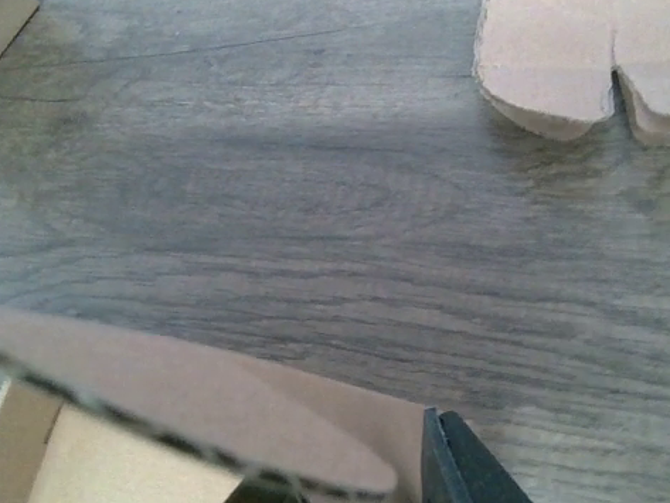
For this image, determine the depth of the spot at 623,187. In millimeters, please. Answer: About 214 millimeters.
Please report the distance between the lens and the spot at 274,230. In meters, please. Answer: About 0.269 meters.
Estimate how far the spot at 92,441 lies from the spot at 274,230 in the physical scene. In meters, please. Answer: About 0.126 meters.
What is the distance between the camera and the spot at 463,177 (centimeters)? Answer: About 24.3 centimeters.
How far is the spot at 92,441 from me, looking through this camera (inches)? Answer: About 10.1 inches.
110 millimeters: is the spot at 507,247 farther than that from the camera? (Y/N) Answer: Y.
